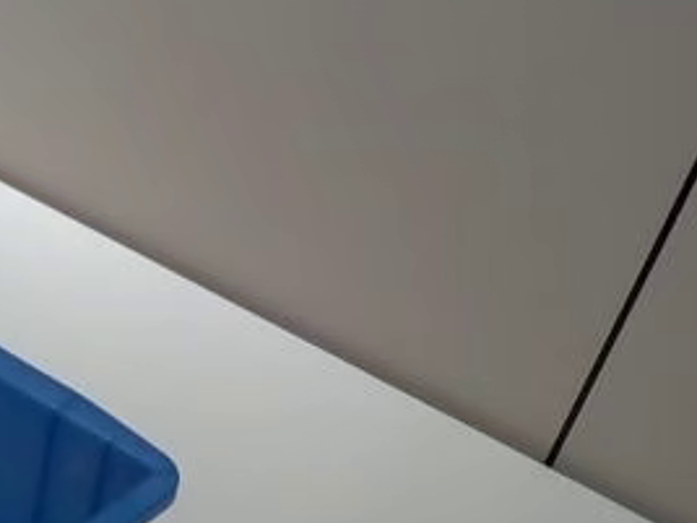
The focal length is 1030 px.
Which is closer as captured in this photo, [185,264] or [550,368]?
[550,368]

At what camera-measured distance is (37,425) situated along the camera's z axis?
34.5 cm

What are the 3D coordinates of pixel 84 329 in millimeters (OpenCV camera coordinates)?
(-135, 35, 517)

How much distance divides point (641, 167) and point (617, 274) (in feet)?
0.170

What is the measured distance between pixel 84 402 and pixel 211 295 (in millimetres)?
239

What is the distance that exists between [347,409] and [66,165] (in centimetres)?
23.9

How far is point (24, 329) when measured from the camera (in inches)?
19.80

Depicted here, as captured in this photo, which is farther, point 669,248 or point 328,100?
point 328,100

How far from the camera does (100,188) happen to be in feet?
2.008

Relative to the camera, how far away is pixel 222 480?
0.444 meters

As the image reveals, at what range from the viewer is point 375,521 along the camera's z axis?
45.0cm

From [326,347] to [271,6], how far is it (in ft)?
0.610

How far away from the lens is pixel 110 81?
59.2cm

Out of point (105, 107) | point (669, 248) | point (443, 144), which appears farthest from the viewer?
point (105, 107)

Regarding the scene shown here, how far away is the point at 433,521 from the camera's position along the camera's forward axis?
1.514 ft

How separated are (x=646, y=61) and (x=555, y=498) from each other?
21.0 cm

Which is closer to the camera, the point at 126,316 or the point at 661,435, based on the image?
the point at 661,435

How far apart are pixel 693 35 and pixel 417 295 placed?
0.183 metres

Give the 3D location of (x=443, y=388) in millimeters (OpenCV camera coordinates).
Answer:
(50, 69, 552)

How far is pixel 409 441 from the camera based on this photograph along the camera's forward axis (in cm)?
51.3

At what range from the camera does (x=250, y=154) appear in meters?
0.564

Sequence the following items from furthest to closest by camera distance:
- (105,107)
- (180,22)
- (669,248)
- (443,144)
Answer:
(105,107) → (180,22) → (443,144) → (669,248)

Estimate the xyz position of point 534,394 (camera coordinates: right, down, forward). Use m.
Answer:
(0.095, 0.068, 0.529)
